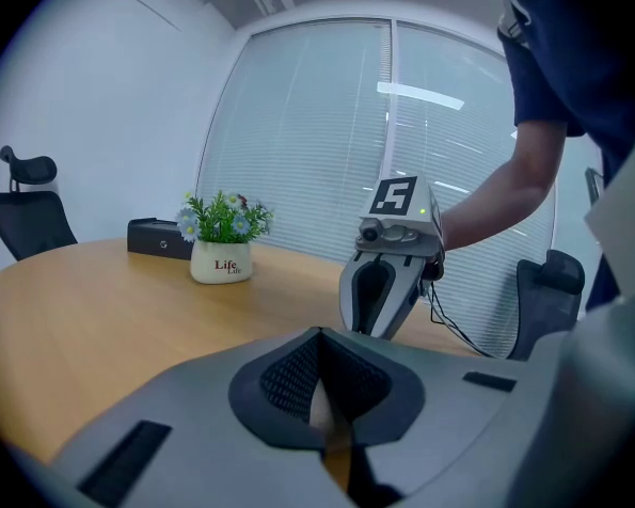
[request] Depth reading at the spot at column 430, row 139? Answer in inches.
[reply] 21.5 inches
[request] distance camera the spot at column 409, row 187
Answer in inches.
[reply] 6.2 inches
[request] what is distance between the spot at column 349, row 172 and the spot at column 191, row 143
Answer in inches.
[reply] 41.0 inches
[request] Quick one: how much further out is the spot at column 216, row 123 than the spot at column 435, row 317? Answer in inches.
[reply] 20.0 inches
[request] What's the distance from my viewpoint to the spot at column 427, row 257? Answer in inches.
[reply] 5.8 inches
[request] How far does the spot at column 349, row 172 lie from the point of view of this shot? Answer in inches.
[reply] 26.4 inches
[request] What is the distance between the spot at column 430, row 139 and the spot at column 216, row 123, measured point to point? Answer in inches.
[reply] 50.8 inches
